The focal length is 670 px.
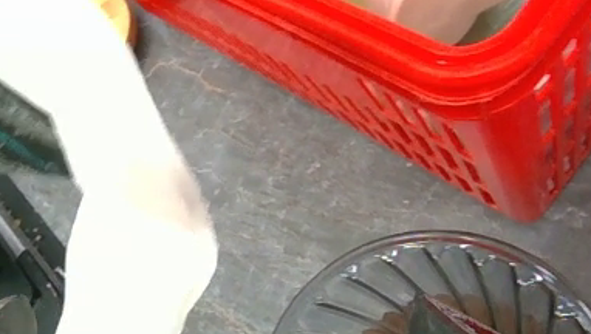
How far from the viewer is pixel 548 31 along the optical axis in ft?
0.605

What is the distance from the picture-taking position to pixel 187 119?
21.29 inches

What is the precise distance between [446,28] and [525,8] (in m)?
0.174

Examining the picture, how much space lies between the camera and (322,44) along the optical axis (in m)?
0.220

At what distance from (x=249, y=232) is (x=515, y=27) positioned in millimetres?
316

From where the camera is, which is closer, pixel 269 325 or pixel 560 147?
pixel 560 147

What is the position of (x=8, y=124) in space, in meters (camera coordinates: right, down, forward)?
(-0.065, -0.010, 0.147)

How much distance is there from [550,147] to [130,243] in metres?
0.238

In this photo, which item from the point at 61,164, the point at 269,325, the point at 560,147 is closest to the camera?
the point at 61,164

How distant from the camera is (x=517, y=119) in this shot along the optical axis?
0.243 m

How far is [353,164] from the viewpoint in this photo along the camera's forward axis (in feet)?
1.530

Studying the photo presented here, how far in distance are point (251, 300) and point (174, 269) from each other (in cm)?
33.1

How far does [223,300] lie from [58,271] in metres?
0.164

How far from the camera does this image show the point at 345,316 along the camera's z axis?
230 mm

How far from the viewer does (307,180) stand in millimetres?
475

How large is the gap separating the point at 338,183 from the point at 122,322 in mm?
325

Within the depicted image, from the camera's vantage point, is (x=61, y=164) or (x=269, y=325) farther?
(x=269, y=325)

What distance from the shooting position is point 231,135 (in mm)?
517

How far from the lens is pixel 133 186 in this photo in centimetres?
11.4

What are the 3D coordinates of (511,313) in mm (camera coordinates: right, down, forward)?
(69, 47, 218)

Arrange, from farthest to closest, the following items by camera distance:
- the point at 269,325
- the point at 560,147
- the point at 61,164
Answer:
the point at 269,325 > the point at 560,147 > the point at 61,164

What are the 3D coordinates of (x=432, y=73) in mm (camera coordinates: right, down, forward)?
(37, -25, 191)

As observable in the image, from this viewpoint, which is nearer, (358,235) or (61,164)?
(61,164)
